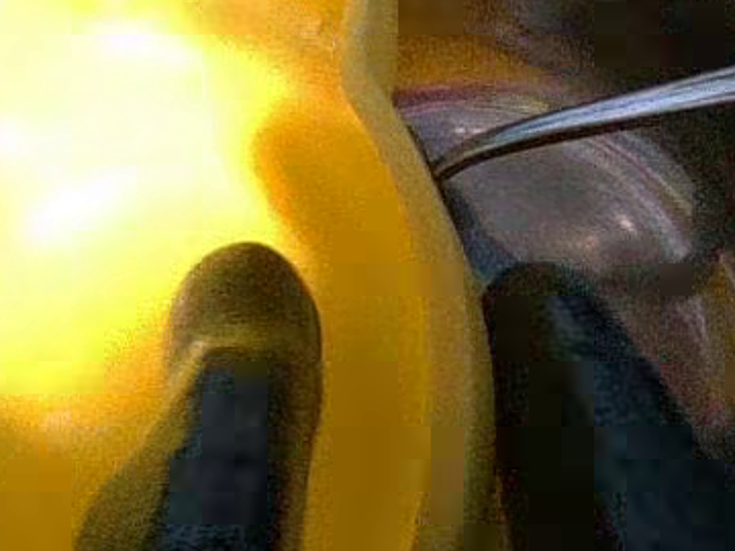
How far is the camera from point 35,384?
0.529ft

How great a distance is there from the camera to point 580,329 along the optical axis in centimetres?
8.0

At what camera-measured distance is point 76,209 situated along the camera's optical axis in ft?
0.520

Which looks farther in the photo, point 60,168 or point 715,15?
point 60,168

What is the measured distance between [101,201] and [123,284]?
17mm

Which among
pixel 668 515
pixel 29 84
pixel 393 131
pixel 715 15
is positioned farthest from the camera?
pixel 29 84

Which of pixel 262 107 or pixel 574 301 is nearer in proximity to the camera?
pixel 574 301

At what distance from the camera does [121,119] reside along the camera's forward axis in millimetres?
154

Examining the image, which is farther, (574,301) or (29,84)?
(29,84)

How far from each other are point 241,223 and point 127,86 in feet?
0.113

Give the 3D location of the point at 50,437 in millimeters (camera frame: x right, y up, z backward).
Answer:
(-62, -31, -158)

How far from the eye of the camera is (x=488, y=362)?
78 mm

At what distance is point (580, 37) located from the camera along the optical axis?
0.496ft

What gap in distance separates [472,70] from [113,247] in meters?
0.081

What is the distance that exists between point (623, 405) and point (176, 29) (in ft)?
0.354

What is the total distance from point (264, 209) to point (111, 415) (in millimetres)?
52

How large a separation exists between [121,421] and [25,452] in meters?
0.020

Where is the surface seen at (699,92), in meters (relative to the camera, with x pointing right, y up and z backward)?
(0.044, 0.025, -0.111)

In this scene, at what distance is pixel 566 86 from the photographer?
159 mm

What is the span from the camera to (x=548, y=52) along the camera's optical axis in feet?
0.517

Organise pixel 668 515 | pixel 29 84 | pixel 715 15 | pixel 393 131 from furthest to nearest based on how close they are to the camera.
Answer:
pixel 29 84 > pixel 715 15 > pixel 393 131 > pixel 668 515

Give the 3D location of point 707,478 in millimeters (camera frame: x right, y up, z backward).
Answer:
(26, -15, -64)

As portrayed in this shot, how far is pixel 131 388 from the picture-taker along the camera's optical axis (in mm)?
158
